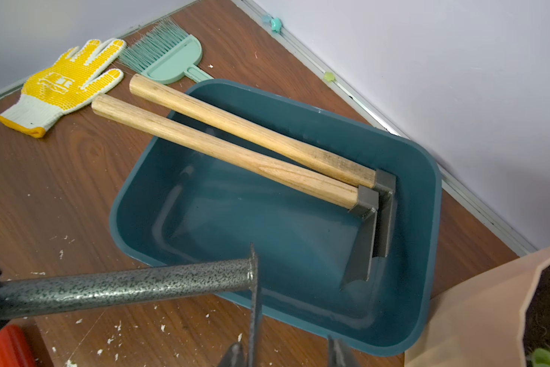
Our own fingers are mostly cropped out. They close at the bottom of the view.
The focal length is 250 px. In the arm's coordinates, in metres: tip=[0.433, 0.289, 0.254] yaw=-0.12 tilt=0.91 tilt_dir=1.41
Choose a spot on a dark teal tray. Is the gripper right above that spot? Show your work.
Dark teal tray: at (193, 207)
Spot straight below the gripper: (273, 348)
Gap right in the image ≈ -0.118 m
Gap up in the image ≈ 0.169 m
Image right, in the arm's axes = (cos(yaw), sin(yaw)) = (cos(-0.12), sin(-0.12)) = (0.993, -0.120)
Image up, in the arm's axes = (-sin(yaw), cos(yaw)) = (0.120, 0.993)
Move = gap right × image right + gap up × image up = -0.118 × (0.993, -0.120) + 0.169 × (0.120, 0.993) = (-0.097, 0.182) m
Goal = tip + move = (0.433, 0.289) + (-0.097, 0.182) = (0.336, 0.471) m
Distance to move = √((-0.097)² + 0.182²) = 0.206 m
Lined up (within 0.02 m)? 0.206 ≥ 0.02, so no
